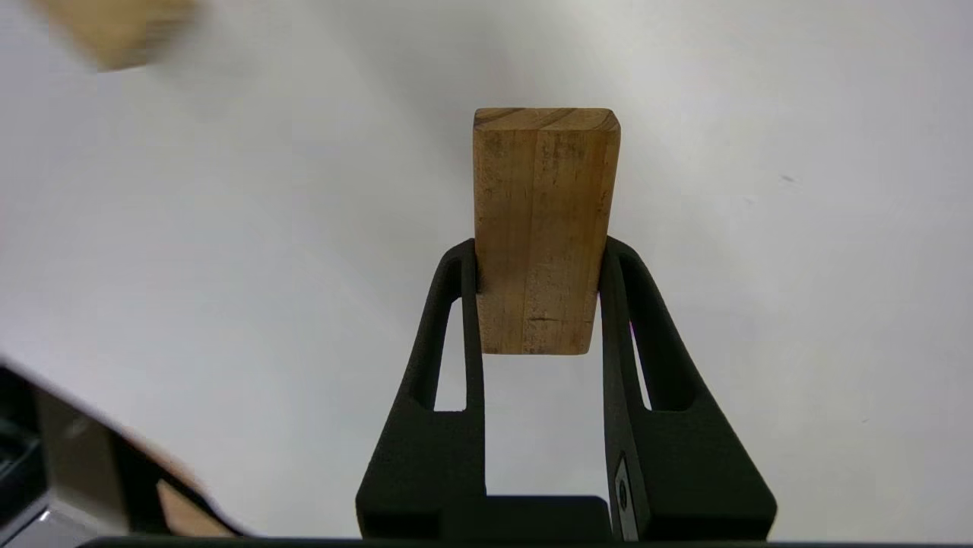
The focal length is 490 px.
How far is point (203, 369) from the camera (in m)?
0.270
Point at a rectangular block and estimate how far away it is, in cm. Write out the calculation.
Position in the image: (545, 149)
Edge pixels: (475, 231), (606, 231)
Apparent size = 606 − 475 = 131 px
Physical size ≈ 3.4 cm
Depth = focal length × physical size ÷ apparent size = 490 × 3.4 ÷ 131 = 12.7 cm
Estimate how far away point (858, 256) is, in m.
0.252
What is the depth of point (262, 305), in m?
0.253
